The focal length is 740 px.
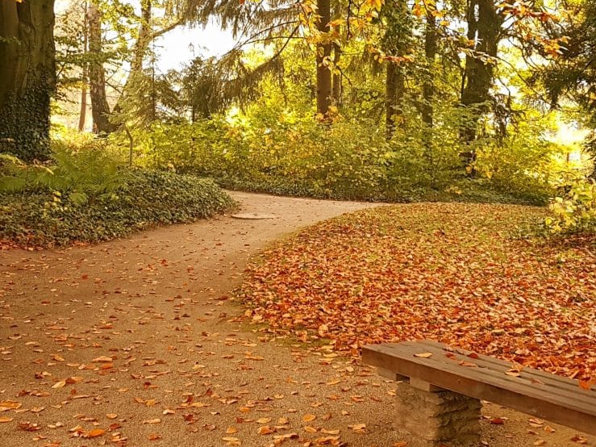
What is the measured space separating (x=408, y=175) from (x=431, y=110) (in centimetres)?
243

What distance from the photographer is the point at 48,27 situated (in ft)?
45.5

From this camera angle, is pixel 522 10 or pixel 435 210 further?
pixel 435 210

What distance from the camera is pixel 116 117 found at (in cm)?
2190

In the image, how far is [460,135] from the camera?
19036mm

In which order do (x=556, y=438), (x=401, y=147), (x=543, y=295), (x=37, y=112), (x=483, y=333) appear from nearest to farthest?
(x=556, y=438) < (x=483, y=333) < (x=543, y=295) < (x=37, y=112) < (x=401, y=147)

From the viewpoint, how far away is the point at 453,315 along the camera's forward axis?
739cm

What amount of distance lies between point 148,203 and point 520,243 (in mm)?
6330

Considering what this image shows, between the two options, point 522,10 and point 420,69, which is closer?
point 522,10

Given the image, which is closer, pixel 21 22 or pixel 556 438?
pixel 556 438

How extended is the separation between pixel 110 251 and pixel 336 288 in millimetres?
3842

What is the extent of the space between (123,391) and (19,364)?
1.17m

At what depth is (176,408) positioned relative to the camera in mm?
5359

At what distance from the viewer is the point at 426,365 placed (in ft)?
14.3

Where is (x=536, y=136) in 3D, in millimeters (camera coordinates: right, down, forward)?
(6607, -2400, 20173)

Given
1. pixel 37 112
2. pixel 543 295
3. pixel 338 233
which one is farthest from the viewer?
pixel 37 112

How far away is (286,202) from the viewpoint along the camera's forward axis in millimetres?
16245

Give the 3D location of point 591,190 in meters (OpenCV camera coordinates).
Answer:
(4.27, -0.49, 10.60)

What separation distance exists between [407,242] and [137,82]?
12197mm

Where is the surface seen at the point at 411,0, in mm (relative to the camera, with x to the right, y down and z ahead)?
(1463, -2862, 9373)

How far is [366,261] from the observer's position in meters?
9.72

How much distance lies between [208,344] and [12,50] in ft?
28.8

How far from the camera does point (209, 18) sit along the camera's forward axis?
20260mm
